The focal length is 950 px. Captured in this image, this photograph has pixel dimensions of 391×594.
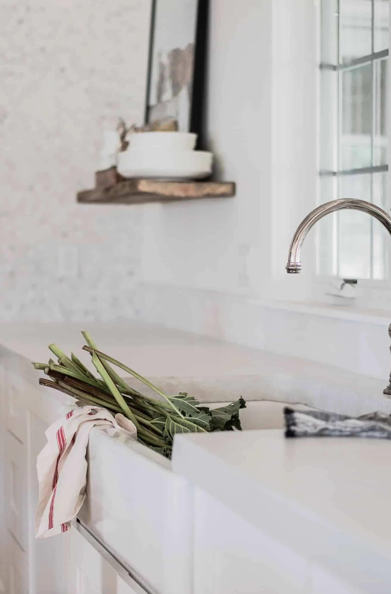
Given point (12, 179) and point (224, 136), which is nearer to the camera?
point (224, 136)

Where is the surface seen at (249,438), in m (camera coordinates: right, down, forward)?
(0.08, 0.20, 1.33)

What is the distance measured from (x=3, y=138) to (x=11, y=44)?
0.36 m

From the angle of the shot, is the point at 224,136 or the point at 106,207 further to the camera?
the point at 106,207

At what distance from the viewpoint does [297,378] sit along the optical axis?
82.8 inches

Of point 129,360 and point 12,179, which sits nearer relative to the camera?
point 129,360

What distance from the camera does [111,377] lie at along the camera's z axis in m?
1.83

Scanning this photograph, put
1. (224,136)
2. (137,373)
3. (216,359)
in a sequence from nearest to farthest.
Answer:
1. (137,373)
2. (216,359)
3. (224,136)

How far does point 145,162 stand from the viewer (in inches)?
115

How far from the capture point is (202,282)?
323 centimetres

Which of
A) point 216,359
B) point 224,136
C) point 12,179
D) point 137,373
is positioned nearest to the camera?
point 137,373

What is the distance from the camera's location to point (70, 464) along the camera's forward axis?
1707mm

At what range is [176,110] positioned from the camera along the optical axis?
129 inches

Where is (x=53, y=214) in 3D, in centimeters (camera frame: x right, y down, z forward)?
(-56, -33, 374)

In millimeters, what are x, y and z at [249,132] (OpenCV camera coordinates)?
(158, -486, 2803)

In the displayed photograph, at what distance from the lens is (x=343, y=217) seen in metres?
2.51

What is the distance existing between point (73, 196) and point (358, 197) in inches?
63.5

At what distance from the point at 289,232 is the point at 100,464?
122 cm

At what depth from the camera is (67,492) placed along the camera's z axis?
1.72m

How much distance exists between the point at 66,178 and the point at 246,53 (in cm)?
116

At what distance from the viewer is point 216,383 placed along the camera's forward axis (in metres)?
2.11

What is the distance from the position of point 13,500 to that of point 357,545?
2.04 metres

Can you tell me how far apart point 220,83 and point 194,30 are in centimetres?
25
